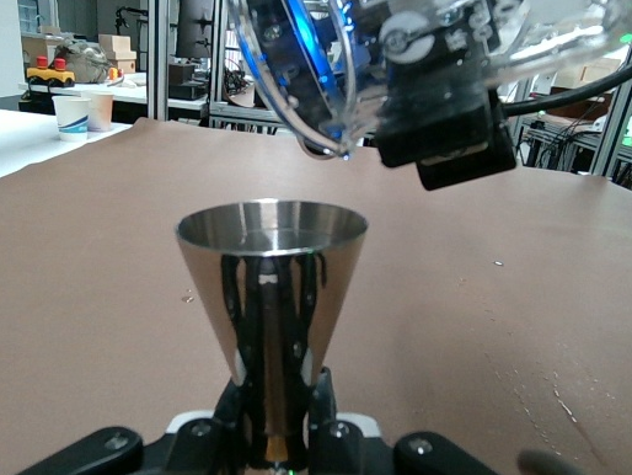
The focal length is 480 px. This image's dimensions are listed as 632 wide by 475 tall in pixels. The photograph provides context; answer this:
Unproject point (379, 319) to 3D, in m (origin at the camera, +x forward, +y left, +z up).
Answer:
(0.419, -0.055, -0.071)

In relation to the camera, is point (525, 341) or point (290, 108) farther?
point (525, 341)

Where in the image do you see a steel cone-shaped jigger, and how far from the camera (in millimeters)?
[271, 282], 107 millimeters

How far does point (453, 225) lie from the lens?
70.3cm

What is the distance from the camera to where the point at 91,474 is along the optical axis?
10.0 centimetres

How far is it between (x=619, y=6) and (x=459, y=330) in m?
0.299

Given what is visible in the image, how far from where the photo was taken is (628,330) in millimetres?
457

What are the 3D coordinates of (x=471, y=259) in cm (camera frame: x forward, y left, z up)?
(58.2, -18.9, -2.6)

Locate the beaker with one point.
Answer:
[407,16]

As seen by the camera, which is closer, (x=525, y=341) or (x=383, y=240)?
(x=525, y=341)

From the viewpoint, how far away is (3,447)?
24.7 centimetres

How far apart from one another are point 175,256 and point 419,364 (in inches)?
10.56

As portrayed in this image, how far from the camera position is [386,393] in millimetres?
327

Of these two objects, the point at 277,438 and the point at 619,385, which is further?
the point at 619,385

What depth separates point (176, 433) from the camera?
0.119m

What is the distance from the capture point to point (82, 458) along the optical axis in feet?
0.345

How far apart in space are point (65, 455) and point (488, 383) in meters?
0.312

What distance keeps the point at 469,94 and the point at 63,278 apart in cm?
38.2

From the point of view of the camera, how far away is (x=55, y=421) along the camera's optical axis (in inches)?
10.57
